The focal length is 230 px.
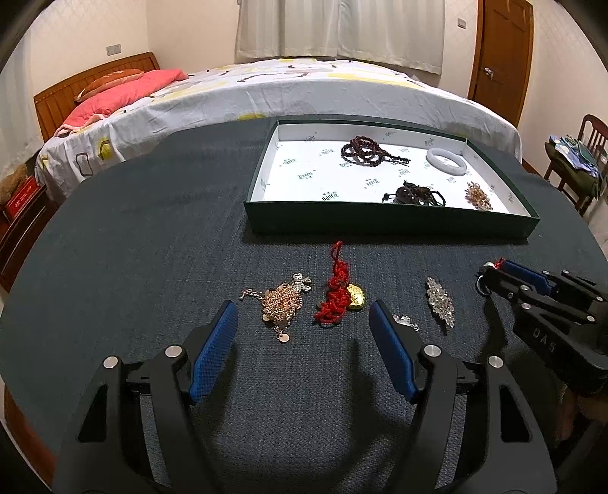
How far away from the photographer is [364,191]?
0.793ft

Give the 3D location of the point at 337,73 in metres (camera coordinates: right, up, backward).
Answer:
(0.104, 0.541, -0.586)

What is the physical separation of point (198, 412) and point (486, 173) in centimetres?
43.5

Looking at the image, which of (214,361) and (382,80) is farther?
(382,80)

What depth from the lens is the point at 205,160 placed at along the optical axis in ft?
0.991

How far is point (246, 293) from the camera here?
162mm

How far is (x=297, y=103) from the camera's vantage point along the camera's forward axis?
0.493 meters

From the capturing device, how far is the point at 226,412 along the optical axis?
0.348 ft

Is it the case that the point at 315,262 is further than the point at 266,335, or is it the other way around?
the point at 315,262

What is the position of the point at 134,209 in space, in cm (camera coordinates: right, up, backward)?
(-21.2, 4.5, -23.5)

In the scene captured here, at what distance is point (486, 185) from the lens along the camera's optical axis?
26.5 cm

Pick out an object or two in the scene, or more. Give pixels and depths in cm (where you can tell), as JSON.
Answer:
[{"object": "rose-gold chain", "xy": [281, 306]}, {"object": "wooden door", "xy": [501, 57]}, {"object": "green tray", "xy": [391, 222], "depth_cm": 18.6}, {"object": "crystal brooch", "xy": [439, 301], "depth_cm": 14.7}, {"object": "patterned sheet", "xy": [285, 91], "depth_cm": 48.0}]

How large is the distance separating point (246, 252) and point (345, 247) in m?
0.081

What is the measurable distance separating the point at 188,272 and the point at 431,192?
256 mm

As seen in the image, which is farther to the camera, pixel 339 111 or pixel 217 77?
pixel 217 77

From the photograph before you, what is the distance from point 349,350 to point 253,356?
0.060 metres

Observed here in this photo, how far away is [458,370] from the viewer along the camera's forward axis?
6.2 centimetres

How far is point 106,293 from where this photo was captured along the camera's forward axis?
156 mm
